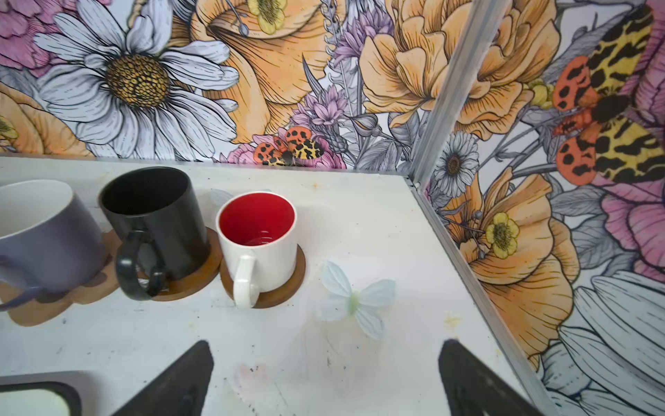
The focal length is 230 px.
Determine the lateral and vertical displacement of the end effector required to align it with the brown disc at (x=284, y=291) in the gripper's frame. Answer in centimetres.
left by 4.7cm / down by 11.3cm
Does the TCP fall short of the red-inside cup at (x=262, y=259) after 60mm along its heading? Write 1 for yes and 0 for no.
1
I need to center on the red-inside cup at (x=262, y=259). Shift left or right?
left
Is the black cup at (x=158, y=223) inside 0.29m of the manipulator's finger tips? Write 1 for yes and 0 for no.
1
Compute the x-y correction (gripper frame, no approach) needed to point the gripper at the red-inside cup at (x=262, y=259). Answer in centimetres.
left by 6.0cm / down by 5.0cm
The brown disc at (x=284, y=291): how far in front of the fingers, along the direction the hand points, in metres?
0.156m
